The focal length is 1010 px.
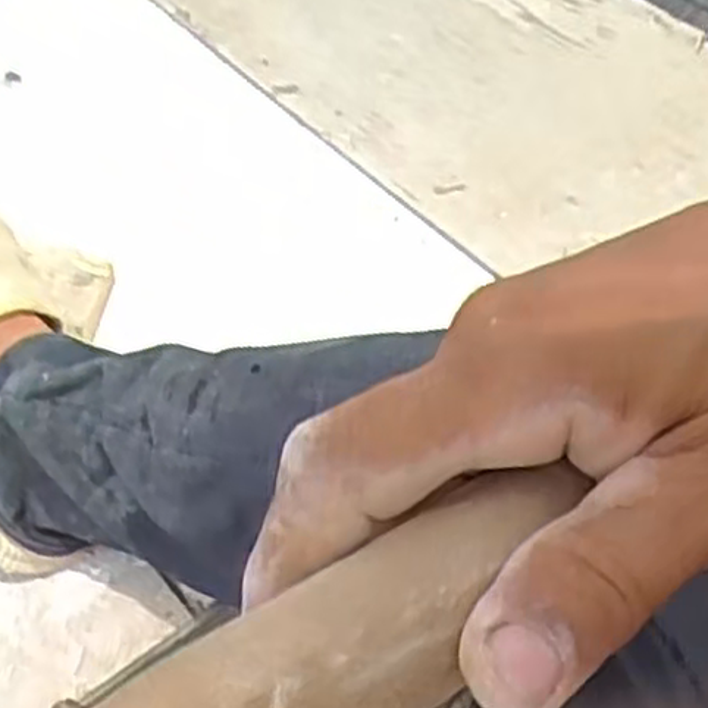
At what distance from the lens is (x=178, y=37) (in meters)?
1.16

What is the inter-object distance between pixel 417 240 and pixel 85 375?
36.7 centimetres

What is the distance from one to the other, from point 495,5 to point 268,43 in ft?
0.74

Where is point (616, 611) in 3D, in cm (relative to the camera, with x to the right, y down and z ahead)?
(4.7, 4.6, 17.3)

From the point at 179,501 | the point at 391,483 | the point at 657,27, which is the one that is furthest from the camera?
the point at 657,27

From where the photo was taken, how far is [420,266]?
87.3 centimetres

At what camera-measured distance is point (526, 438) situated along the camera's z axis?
0.18 meters

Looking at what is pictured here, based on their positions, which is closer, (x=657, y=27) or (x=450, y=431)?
(x=450, y=431)

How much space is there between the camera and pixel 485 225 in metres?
0.88

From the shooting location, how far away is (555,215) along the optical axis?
2.837 ft

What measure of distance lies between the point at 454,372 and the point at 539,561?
0.124 feet

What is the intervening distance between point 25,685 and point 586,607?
53.6 centimetres

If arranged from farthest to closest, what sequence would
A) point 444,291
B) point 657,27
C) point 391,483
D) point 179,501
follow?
point 657,27
point 444,291
point 179,501
point 391,483

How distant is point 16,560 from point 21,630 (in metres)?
0.04

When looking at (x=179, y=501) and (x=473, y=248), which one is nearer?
(x=179, y=501)

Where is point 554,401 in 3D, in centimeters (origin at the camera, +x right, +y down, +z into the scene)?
(3.6, 0.9, 18.3)

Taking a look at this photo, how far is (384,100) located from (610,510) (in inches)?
33.57

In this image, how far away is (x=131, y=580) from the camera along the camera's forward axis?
26.14 inches

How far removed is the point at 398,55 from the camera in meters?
1.05

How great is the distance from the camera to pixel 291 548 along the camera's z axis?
18.2cm

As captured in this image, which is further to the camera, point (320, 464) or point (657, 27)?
point (657, 27)

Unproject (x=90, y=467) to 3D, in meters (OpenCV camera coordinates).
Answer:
(-0.151, 0.068, 0.595)

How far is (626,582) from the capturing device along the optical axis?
17.3 cm
